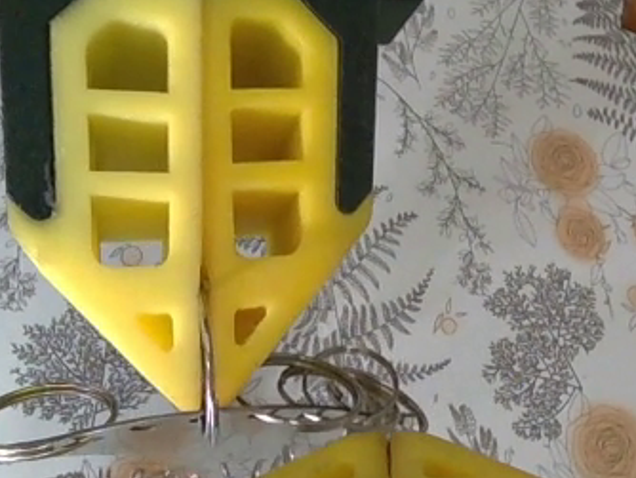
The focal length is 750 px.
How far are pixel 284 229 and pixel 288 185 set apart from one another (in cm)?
1.1

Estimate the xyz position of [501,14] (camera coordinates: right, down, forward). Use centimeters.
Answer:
(10.8, -13.2, 42.1)

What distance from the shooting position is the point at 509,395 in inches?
13.07

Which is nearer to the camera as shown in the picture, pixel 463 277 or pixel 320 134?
pixel 320 134

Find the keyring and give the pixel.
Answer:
[336, 400]

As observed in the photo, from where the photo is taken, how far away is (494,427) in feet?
1.066

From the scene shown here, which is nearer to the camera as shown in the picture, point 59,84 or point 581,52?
point 59,84

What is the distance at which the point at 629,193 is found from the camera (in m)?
0.385

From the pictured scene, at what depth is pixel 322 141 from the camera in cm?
10.8

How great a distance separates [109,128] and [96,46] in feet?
0.036

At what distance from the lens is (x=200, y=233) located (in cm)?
10.5

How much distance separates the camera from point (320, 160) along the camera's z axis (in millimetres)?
109

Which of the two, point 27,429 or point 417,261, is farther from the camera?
point 417,261

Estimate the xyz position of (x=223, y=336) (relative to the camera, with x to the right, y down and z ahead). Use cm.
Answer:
(-1.3, 1.4, 10.9)

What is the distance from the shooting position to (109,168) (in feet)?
0.349

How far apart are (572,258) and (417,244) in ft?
0.263

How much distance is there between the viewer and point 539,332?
0.346 meters

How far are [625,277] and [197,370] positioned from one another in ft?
1.010
